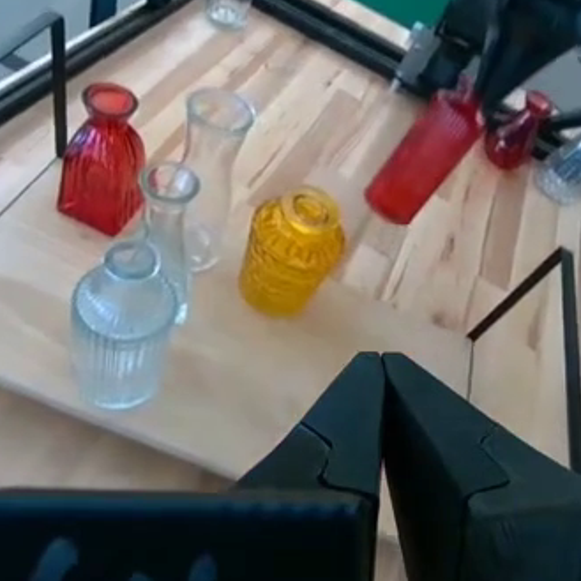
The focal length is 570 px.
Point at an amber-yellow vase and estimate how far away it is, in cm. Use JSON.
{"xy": [297, 239], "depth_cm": 40.9}
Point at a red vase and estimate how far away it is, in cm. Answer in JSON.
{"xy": [105, 158], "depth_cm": 42.0}
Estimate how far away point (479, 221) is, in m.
0.719
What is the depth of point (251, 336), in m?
0.452
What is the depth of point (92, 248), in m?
0.452
